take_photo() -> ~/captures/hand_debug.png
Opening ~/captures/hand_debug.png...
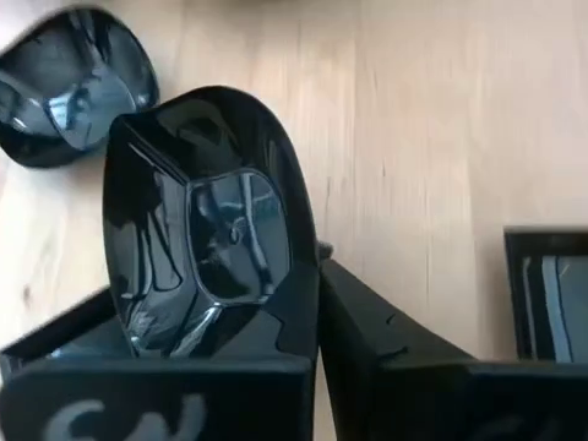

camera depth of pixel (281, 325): 7.0 cm.
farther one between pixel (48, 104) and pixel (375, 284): Pixel (48, 104).
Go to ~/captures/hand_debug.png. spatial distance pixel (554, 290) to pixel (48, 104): 25.1 cm.
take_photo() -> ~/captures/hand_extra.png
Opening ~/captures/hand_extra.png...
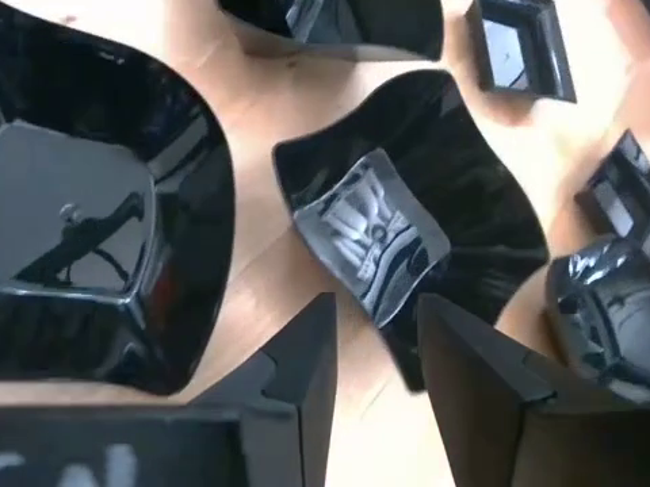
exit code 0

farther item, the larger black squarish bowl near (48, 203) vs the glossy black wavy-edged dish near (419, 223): The glossy black wavy-edged dish.
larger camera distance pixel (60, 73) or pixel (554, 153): Pixel (554, 153).
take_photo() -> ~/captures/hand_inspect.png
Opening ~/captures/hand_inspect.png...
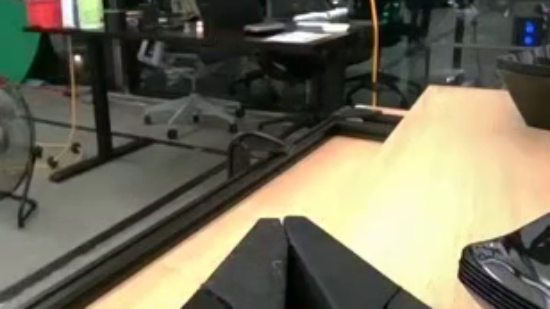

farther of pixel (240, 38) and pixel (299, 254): Pixel (240, 38).
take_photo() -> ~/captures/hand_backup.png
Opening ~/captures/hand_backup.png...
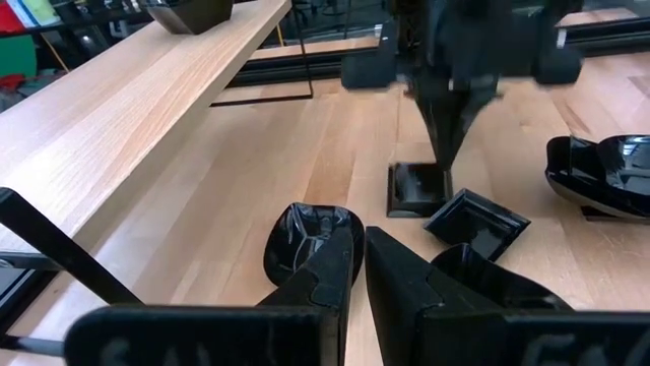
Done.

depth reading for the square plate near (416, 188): 32.6 cm.
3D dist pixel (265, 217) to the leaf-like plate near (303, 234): 7.4 cm.
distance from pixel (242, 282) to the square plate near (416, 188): 18.7 cm.
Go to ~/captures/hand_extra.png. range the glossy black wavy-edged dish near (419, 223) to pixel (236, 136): 7.7 cm.
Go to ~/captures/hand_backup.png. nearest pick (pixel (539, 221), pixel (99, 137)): Pixel (99, 137).
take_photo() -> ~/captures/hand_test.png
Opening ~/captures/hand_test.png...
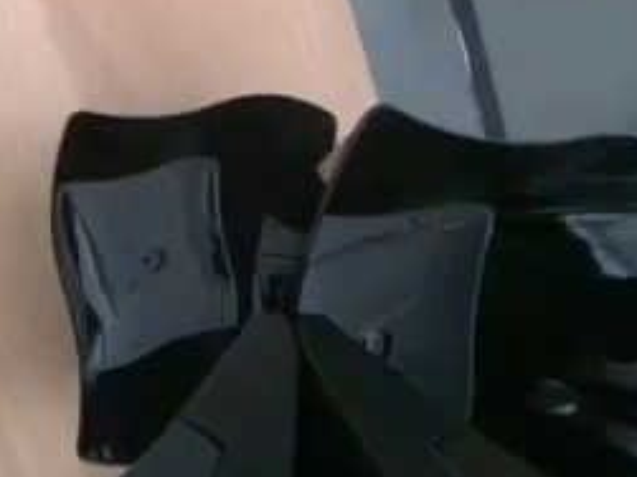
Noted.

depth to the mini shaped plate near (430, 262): 12.4 cm.
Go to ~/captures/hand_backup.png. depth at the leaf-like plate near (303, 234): 28.7 cm.
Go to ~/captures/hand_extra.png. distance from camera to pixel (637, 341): 20.4 cm.
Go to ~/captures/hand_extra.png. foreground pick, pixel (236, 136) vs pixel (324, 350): Pixel (324, 350).
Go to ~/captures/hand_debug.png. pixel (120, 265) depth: 14.3 cm.
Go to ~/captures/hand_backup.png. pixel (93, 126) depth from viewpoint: 22.7 cm.
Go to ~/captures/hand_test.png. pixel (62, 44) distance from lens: 21.5 cm.
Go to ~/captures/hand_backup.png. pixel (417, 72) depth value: 25.5 cm.
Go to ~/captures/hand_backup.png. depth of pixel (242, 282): 28.9 cm.
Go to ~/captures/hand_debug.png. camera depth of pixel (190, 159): 13.8 cm.
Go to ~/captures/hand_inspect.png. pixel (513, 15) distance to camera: 340.6 cm.
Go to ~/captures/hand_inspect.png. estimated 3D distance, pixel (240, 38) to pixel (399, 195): 179.5 cm.
